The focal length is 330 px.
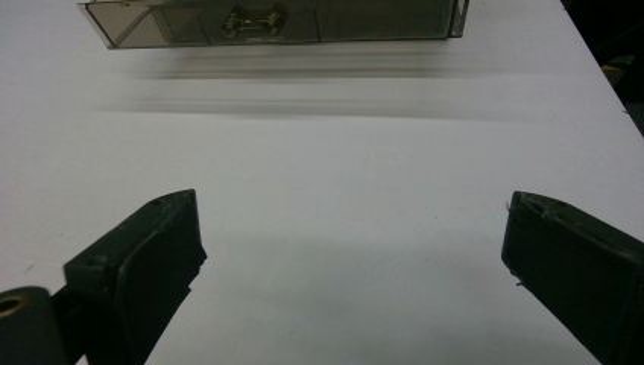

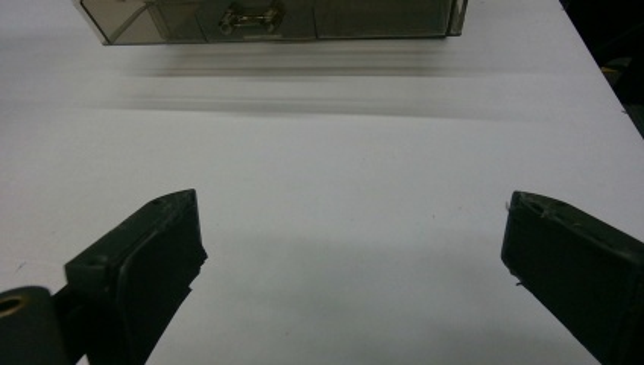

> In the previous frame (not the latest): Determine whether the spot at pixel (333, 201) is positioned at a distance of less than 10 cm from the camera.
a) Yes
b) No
b
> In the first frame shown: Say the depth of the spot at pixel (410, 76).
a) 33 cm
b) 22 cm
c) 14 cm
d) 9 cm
b
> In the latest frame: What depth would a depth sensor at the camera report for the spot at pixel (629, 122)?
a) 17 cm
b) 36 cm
a
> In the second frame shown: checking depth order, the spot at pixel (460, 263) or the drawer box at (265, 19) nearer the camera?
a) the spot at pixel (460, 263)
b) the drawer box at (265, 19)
a
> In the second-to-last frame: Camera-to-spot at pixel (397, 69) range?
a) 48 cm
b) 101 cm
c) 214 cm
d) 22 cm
d
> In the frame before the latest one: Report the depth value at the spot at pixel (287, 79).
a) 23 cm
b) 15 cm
a
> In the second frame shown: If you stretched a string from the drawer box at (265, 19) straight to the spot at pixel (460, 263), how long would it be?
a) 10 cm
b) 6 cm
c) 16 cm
c
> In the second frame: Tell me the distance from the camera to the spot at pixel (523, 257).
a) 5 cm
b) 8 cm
b
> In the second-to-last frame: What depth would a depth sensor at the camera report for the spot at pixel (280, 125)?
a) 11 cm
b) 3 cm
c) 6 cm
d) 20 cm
d
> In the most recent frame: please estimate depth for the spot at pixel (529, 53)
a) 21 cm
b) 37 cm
a
